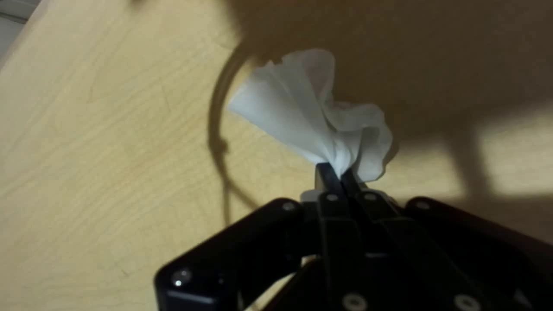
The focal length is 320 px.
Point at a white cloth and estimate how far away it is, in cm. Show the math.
Pixel: (293, 103)
Edge pixels: (259, 67), (388, 151)
Span in the image = sqrt((388 - 259)**2 + (151 - 67)**2) = 154 px
Real span ~ 7.9 cm
Distance = focal length * real span / span in the image = 320 * 7.9 / 154 = 16.4 cm
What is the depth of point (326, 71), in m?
0.161
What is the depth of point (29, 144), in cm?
33.8
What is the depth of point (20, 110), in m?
0.343
